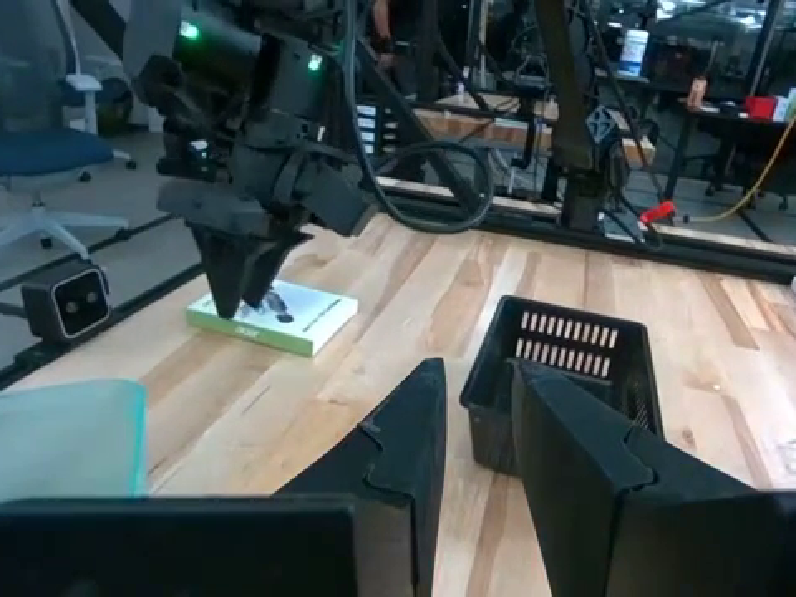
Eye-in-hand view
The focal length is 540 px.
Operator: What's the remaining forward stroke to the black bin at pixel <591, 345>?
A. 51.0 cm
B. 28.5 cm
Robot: B.
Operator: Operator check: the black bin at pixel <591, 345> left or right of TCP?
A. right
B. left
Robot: A.
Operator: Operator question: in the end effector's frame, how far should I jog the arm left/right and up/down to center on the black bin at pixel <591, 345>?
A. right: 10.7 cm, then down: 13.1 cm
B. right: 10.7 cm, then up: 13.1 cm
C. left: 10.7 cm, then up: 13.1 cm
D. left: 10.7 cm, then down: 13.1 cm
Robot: A.
